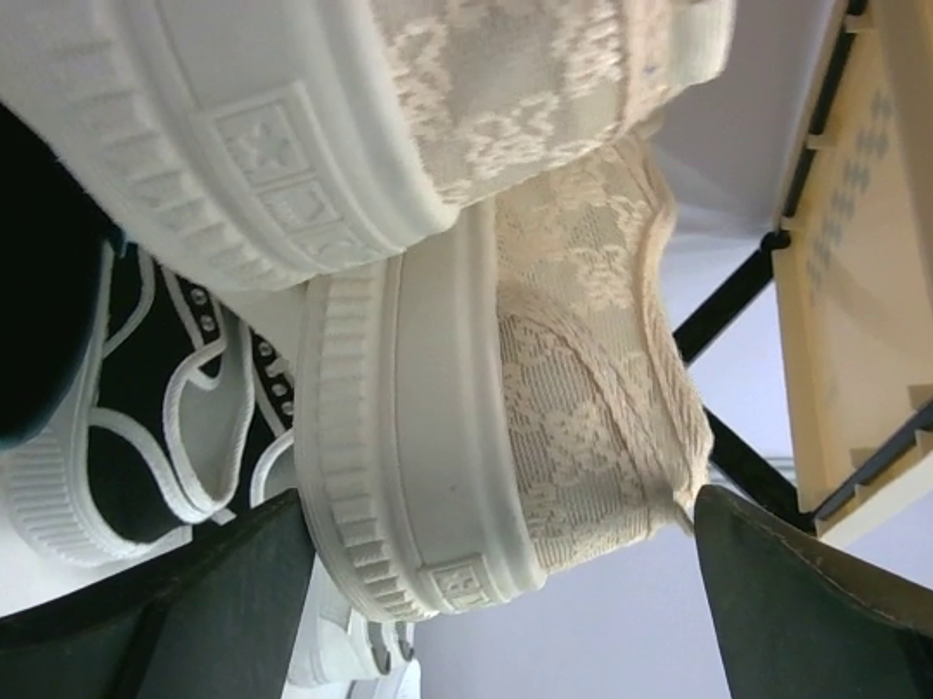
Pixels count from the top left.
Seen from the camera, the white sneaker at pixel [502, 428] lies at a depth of 13.4 cm.
